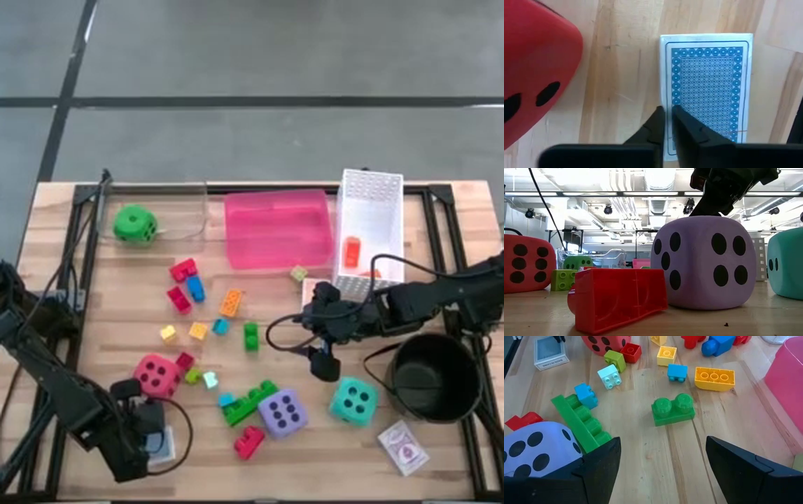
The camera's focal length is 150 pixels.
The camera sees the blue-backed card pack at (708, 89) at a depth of 4.4 in.
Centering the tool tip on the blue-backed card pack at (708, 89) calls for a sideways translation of 1.2 in right.
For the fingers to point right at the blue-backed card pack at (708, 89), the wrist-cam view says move up.
